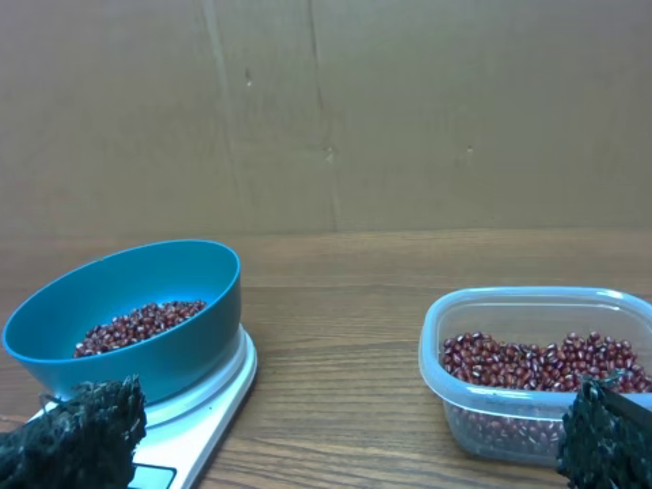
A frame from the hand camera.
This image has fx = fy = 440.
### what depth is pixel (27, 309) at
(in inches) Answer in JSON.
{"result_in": 13.9}

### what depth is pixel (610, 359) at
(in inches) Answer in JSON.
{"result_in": 11.4}

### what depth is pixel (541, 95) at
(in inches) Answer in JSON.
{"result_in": 20.0}

